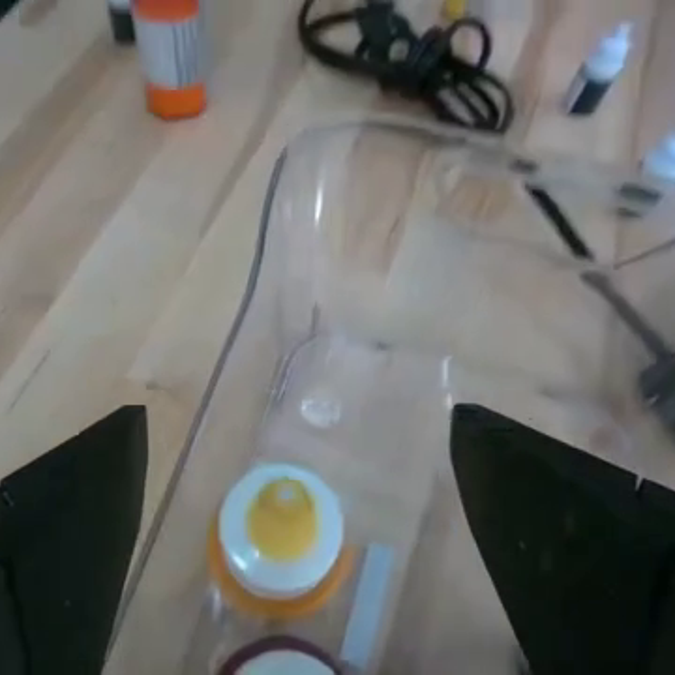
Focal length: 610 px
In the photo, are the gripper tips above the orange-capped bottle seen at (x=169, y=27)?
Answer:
no
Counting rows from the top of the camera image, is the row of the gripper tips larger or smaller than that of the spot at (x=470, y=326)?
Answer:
larger
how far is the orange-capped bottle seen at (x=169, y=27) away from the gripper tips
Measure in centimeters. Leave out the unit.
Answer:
24.5
